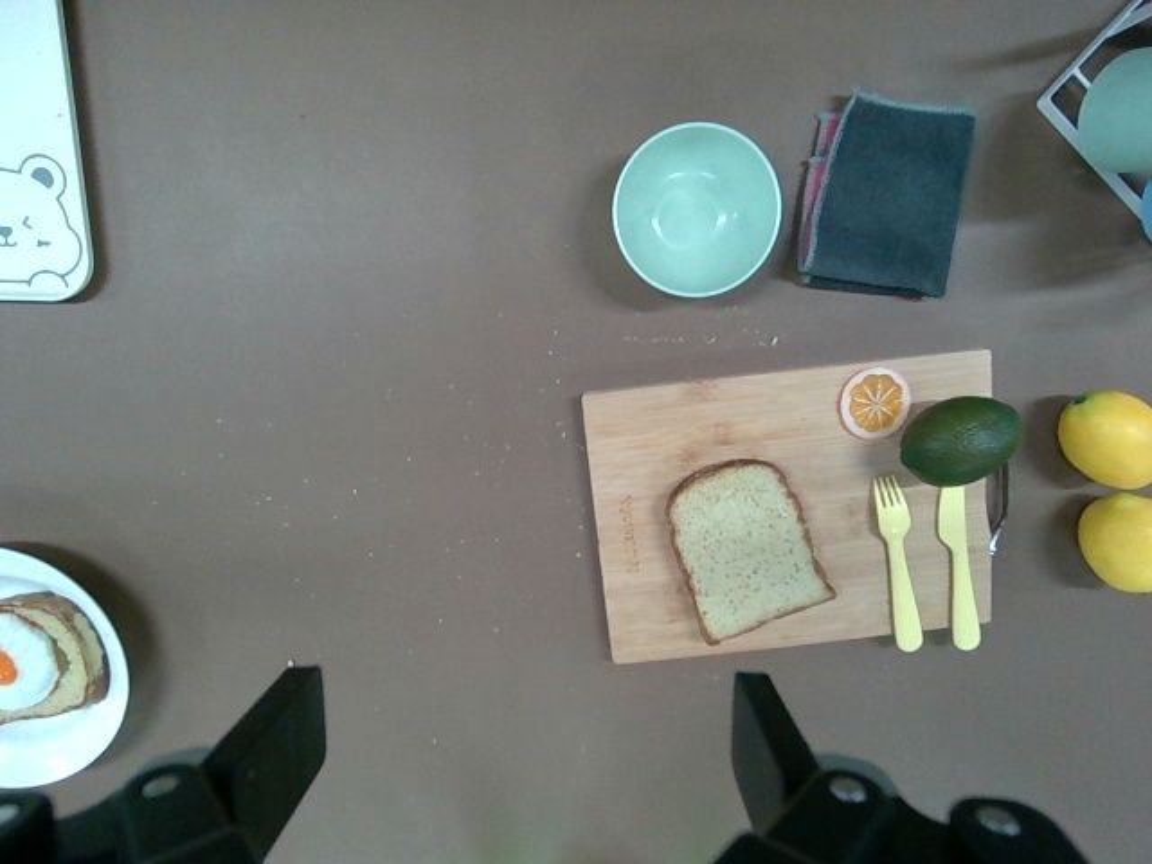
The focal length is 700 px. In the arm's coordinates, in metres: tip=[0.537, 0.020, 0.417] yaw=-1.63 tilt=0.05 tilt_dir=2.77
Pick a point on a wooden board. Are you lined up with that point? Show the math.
Wooden board: pixel (650, 432)
Where the gripper would land: (570, 422)
Gap right in the picture ≈ 0.066 m
Gap up in the picture ≈ -0.007 m
Picture right, in the arm's axes = (cos(yaw), sin(yaw)) = (cos(-1.63), sin(-1.63)) = (-0.059, -0.998)
Picture up, in the arm's axes = (-sin(yaw), cos(yaw)) = (0.998, -0.059)
Move = gap right × picture right + gap up × picture up = 0.066 × (-0.059, -0.998) + (-0.007) × (0.998, -0.059) = (-0.011, -0.065) m
Target = tip + move = (0.537, 0.020) + (-0.011, -0.065) = (0.526, -0.045) m
Distance to move = √((-0.011)² + (-0.065)²) = 0.066 m
Lined up (within 0.02 m)? 0.066 ≥ 0.02, so no
